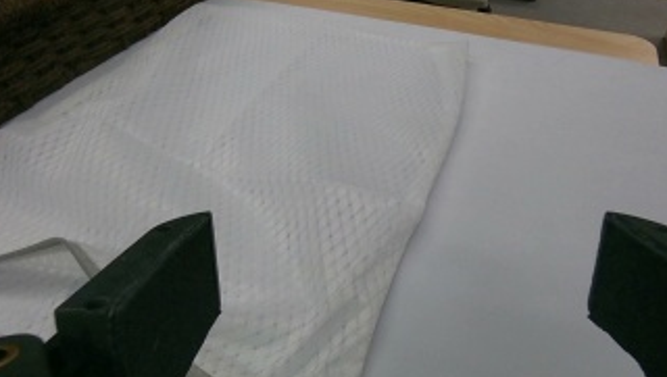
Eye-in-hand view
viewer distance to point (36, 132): 0.31 m.
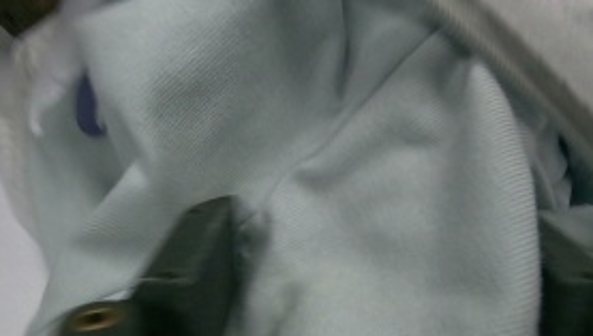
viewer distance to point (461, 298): 0.07 m.
